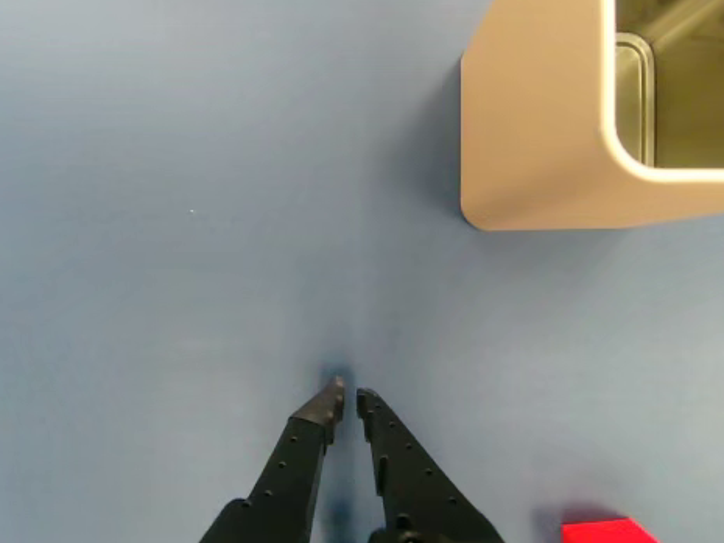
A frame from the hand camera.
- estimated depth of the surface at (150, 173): 0.153 m
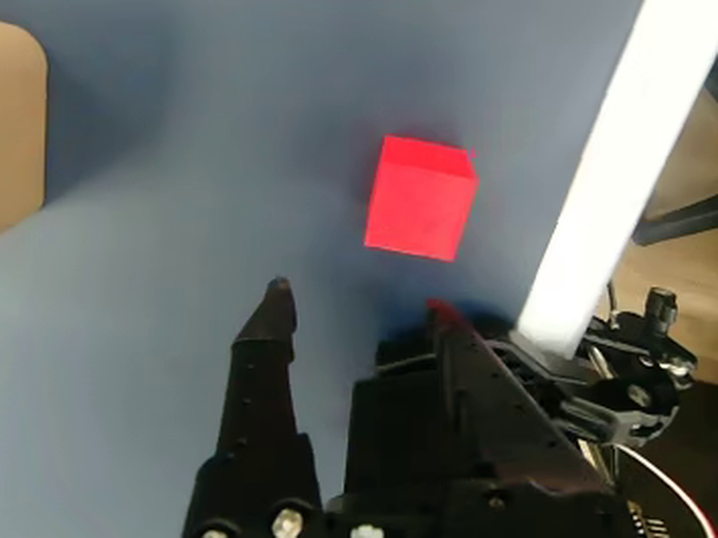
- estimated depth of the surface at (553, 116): 0.178 m
